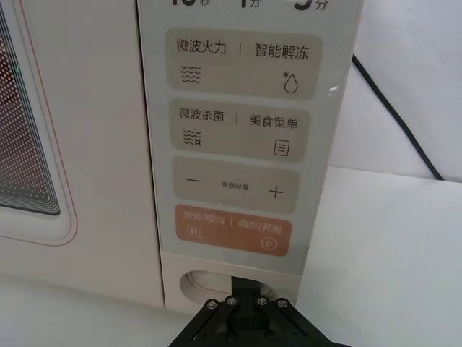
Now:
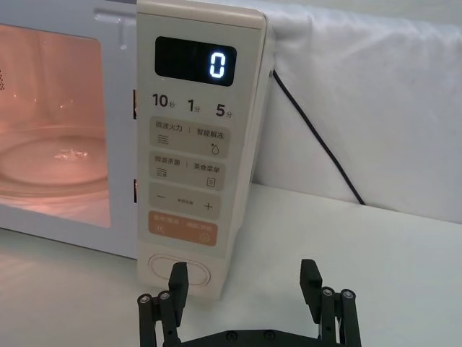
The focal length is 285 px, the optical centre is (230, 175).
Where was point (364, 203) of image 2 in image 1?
[442, 178]
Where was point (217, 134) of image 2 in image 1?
[296, 52]
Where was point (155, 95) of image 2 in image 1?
out of view
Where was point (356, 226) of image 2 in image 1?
[443, 208]
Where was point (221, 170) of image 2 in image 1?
[302, 123]
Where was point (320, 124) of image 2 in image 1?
[384, 78]
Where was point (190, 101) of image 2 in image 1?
out of view
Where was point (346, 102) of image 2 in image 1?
[423, 42]
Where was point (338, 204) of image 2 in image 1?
[409, 182]
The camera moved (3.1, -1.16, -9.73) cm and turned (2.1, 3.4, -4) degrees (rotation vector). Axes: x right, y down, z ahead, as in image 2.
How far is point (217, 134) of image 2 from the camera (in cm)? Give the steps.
Match in image 1: (296, 52)
Lens distortion: small
With the camera's turn undone = (296, 52) rotated by (-2.1, -3.4, 4) degrees = (285, 70)
Shift in x = 285 - 217 = 68 px
Pixels from centre = 285 - 230 = 55 px
Depth = (focal length * move right - pixels from centre * move ahead) / shift = (285 * 3.1 - 55 * (-9.73)) / 68 = (883.5 - (-535.15)) / 68 = 1418.65 / 68 = 20.9 cm
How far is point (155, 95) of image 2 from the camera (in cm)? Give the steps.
Match in image 1: out of view, so can't triangulate
Estimated depth ≈ 20.3 cm
